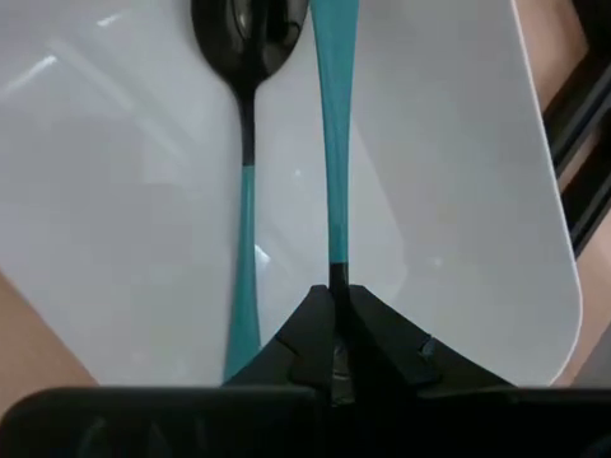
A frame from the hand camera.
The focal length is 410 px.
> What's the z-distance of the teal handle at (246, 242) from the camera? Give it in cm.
16.3 centimetres.
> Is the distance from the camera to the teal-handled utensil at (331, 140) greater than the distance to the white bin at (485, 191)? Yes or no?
No.
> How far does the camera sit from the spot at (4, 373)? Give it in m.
0.137 metres.
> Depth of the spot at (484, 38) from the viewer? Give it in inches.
4.5 inches.
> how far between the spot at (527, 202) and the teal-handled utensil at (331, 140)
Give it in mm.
73 millimetres.
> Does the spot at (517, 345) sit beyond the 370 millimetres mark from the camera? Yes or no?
No.
